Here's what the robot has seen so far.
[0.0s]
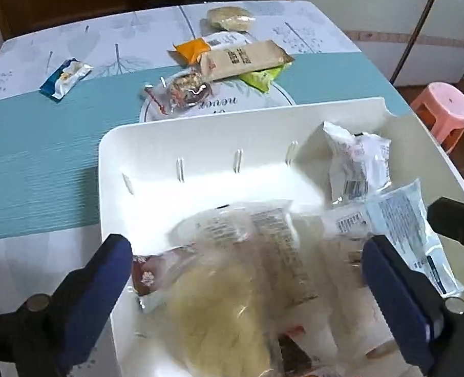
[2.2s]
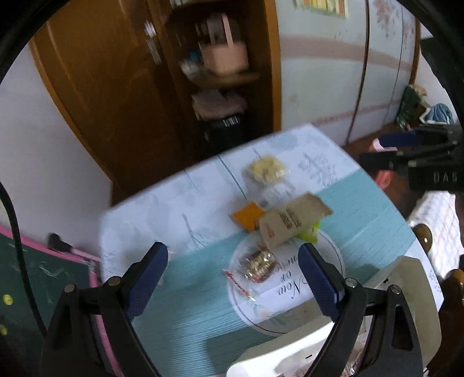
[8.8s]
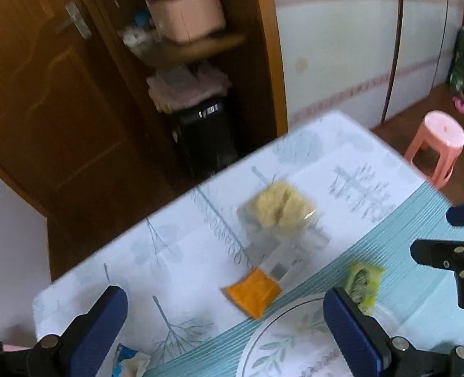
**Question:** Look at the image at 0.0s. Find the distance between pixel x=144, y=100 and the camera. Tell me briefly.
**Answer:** Maybe 0.376 m.

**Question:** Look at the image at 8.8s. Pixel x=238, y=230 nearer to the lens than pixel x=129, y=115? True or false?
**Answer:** true

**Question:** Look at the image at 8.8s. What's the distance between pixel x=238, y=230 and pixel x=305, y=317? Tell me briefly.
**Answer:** 0.135 m or so.

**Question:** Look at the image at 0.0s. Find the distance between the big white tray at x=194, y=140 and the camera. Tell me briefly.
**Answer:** The camera is 0.276 m from the big white tray at x=194, y=140.

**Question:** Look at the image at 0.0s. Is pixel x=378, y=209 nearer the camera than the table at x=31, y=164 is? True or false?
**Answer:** true

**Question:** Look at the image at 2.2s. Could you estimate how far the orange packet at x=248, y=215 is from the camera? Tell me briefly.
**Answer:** I'd estimate 0.308 m.

